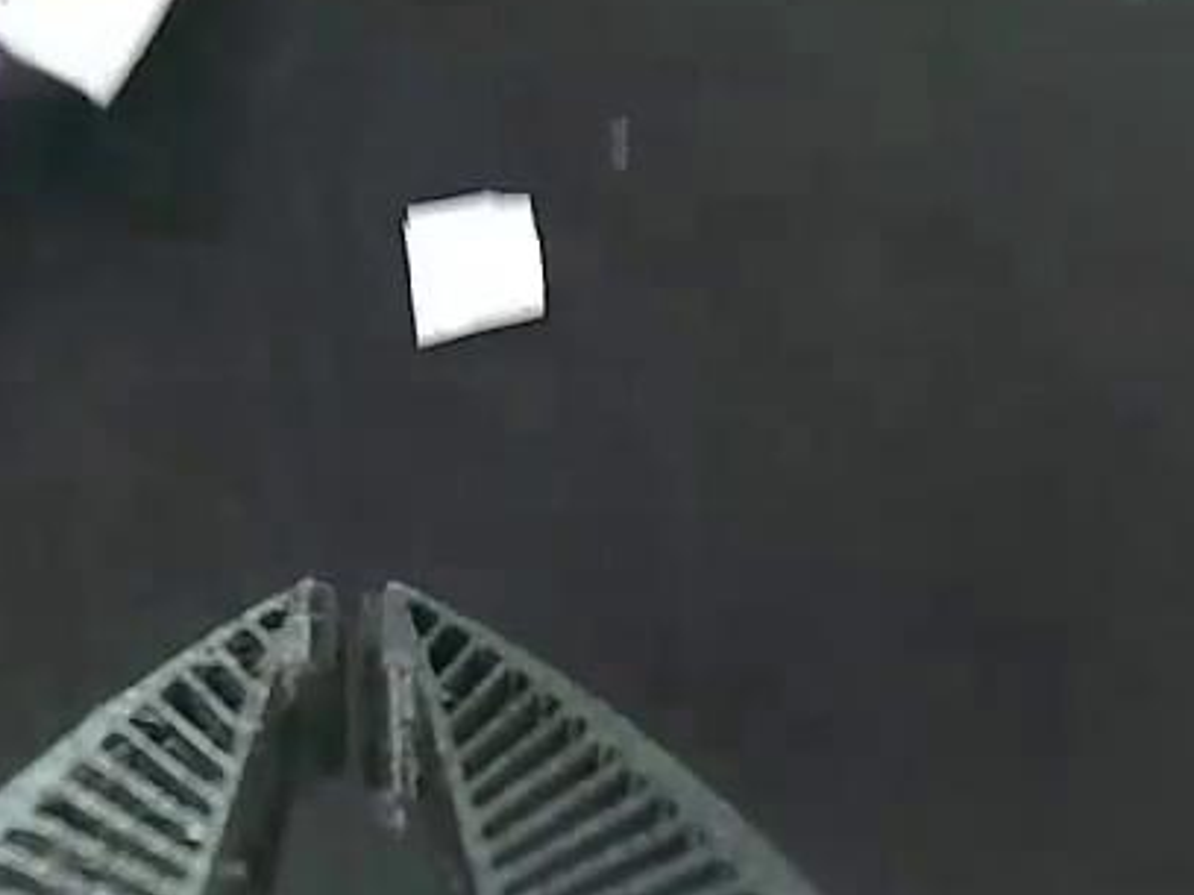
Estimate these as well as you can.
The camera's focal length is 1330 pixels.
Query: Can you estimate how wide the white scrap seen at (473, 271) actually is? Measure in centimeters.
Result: 2.3 centimeters.
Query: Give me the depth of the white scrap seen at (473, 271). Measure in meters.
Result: 0.220 meters.
